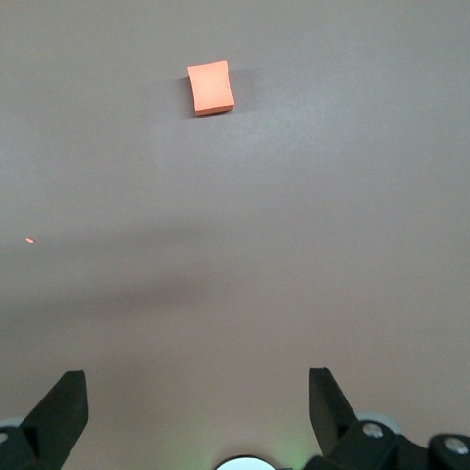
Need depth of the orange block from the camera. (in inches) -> 22.0 in
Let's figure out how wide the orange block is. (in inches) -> 2.2 in
